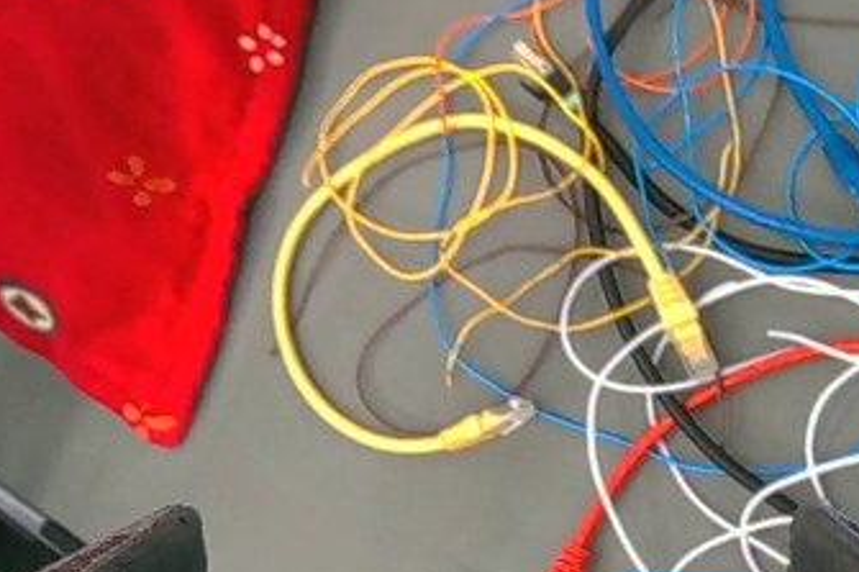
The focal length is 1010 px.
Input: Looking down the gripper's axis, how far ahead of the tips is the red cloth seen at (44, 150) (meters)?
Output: About 0.312 meters
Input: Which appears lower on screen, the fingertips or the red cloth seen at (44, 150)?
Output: The fingertips
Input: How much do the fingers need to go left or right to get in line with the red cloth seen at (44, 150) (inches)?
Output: 8.7 inches to the left
